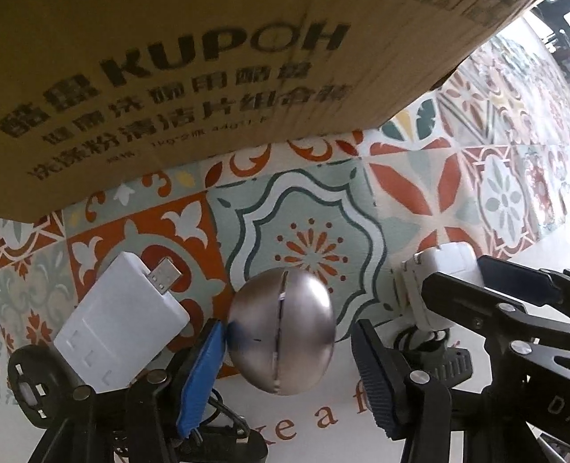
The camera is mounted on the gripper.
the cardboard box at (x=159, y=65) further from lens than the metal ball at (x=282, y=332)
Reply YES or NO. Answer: NO
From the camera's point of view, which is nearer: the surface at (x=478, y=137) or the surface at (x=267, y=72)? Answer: surface at (x=267, y=72)
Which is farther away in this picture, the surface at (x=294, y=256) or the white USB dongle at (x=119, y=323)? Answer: surface at (x=294, y=256)
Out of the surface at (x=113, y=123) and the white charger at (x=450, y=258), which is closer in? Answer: surface at (x=113, y=123)
